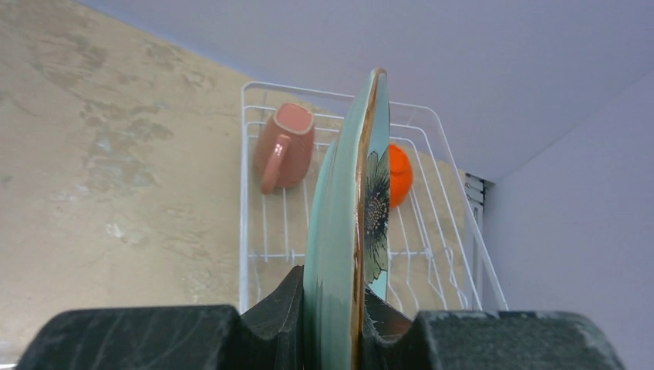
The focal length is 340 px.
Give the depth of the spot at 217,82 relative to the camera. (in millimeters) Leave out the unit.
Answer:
580
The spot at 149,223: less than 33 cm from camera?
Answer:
No.
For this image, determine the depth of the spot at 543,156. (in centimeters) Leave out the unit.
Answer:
58.0
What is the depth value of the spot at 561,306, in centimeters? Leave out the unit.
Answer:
42.7
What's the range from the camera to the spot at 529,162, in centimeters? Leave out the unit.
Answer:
60.9
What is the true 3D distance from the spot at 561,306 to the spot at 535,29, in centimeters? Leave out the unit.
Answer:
36.6
